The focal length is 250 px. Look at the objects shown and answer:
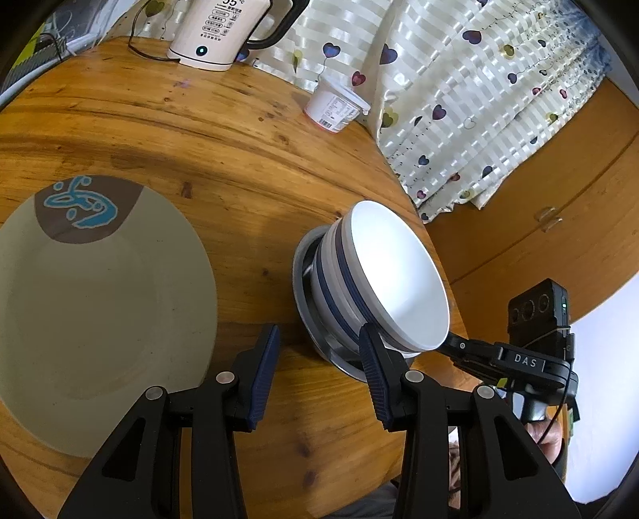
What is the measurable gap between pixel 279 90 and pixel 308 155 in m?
0.256

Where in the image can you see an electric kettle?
(224, 36)

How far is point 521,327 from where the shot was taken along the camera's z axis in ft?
0.630

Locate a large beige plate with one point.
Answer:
(100,319)

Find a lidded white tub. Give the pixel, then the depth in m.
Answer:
(338,106), 0.379 m

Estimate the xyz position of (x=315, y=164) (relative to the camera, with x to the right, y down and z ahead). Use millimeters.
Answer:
(-3, -144, 322)

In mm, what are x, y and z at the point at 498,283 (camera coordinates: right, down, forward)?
(742, 66, 805)

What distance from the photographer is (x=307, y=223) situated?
0.809 feet

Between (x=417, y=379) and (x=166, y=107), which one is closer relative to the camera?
(x=417, y=379)

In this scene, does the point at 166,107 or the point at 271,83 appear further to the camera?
the point at 271,83

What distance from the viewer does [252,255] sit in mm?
186

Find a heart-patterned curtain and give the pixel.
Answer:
[479, 100]

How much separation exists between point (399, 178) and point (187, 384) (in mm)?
1074

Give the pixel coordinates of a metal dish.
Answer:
(315, 339)

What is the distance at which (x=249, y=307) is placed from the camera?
0.534ft

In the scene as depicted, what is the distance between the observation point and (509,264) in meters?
0.772

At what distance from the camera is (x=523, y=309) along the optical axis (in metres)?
0.195

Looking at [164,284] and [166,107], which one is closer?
[164,284]

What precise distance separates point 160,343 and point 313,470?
127 millimetres

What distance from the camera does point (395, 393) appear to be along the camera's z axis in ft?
0.235

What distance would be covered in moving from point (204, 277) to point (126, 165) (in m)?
0.137

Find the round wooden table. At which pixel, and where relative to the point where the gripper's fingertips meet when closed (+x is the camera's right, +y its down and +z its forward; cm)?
(248, 132), offset (-8.8, -20.5, 13.7)

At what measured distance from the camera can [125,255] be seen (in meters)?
0.102
